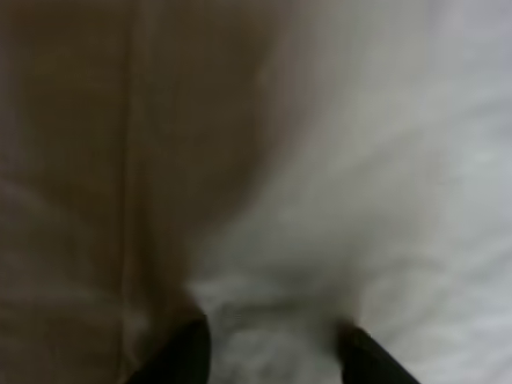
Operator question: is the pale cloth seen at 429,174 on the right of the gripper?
yes
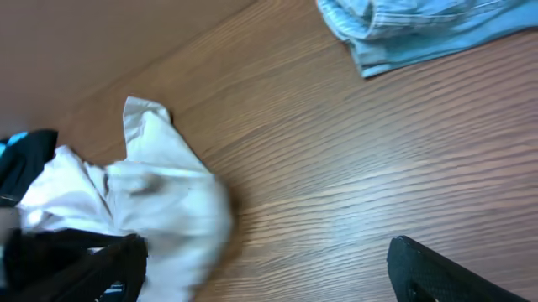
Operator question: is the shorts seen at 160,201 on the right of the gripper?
no
